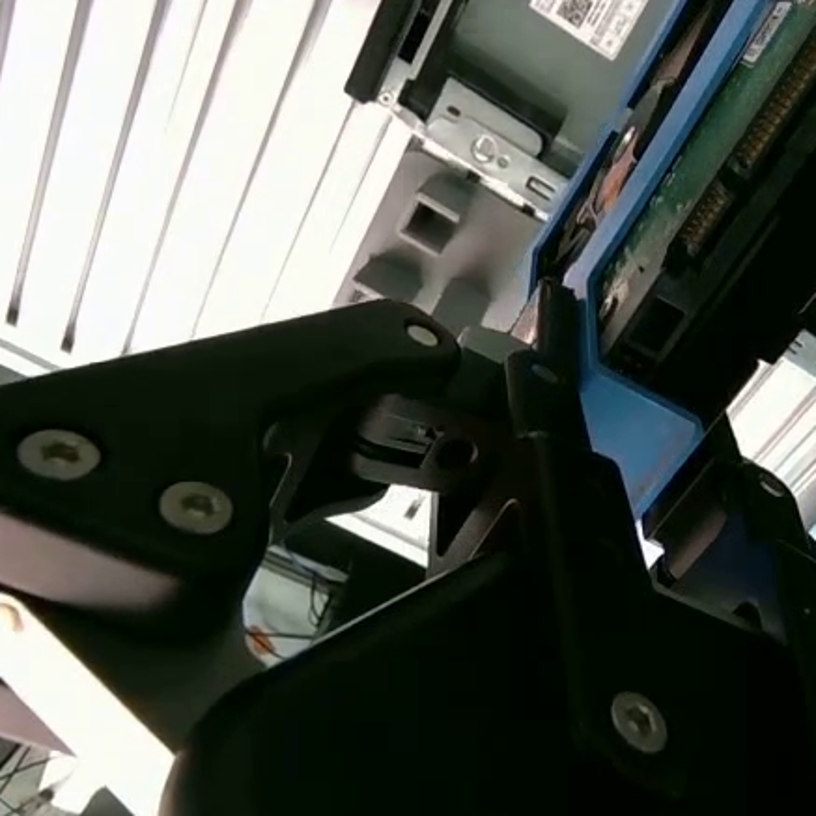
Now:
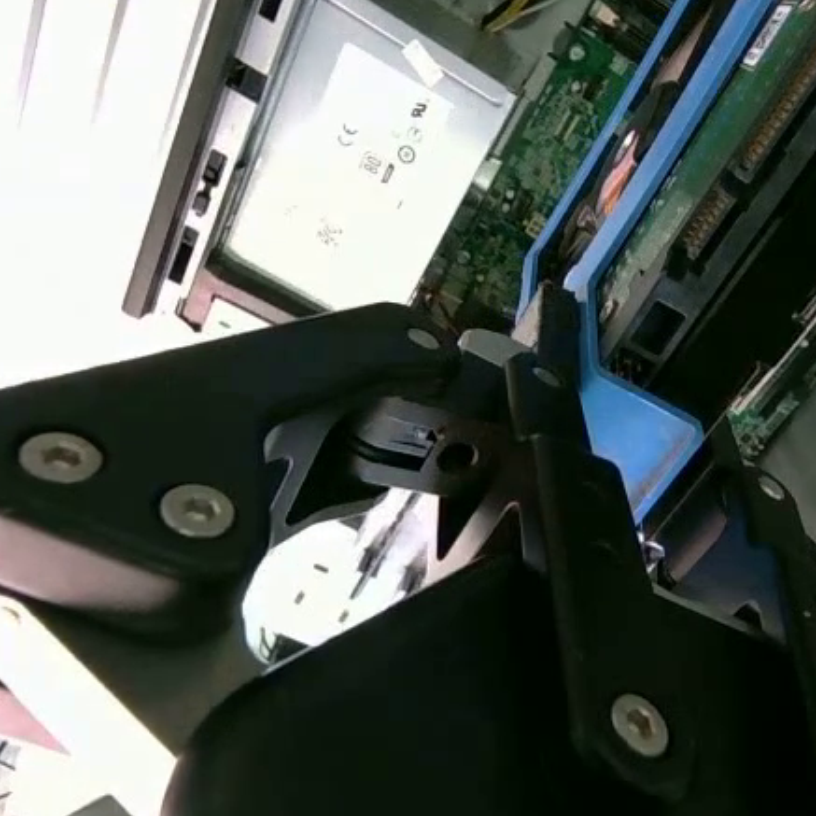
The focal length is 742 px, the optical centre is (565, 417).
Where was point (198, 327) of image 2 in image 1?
[422, 117]
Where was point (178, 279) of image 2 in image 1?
[408, 58]
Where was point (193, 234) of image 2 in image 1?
[432, 1]
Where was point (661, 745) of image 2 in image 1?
on the gripper
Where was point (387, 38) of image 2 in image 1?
out of view
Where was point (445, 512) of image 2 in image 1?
on the gripper
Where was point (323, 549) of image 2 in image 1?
hidden
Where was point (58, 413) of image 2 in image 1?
on the gripper
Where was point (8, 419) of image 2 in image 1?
on the gripper
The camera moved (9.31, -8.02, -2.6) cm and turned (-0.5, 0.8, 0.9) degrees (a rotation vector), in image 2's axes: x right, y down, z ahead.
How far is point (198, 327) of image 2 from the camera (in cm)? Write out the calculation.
Match in image 1: (422, 117)
Lens distortion: small
Without the rotation = (422, 117) rotated by (0.5, -0.8, -0.9) degrees = (406, 111)
Disparity in y = 111 − 327 = -216 px
Pixels from centre = 111 − 417 = -306 px
Depth = (focal length × move down − pixels from centre × move ahead) / disparity = (742 × (-8.02) − (-306) × (-2.6)) / (-216) = (-5950.84 − 795.6) / (-216) = -6746.44 / (-216) = 31.2 cm
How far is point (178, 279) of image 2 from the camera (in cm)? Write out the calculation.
Match in image 1: (408, 58)
Lens distortion: small
Without the rotation = (408, 58) rotated by (0.5, -0.8, -0.9) degrees = (391, 51)
Disparity in y = 51 − 279 = -228 px
Pixels from centre = 51 − 417 = -366 px
Depth = (focal length × move down − pixels from centre × move ahead) / disparity = (742 × (-8.02) − (-366) × (-2.6)) / (-228) = (-5950.84 − 951.6) / (-228) = -6902.44 / (-228) = 30.3 cm
